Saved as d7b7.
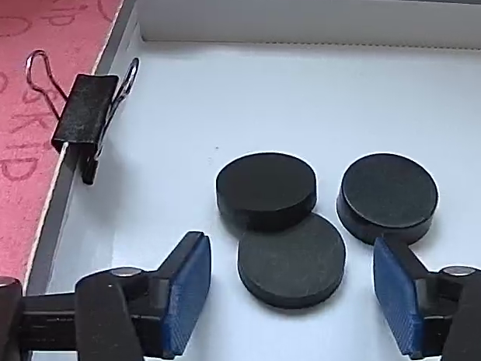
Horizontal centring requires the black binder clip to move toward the right.
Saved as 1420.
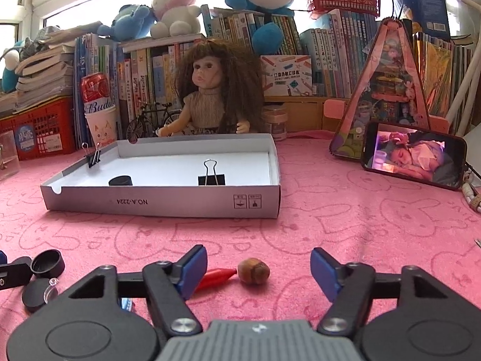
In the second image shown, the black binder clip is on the left.
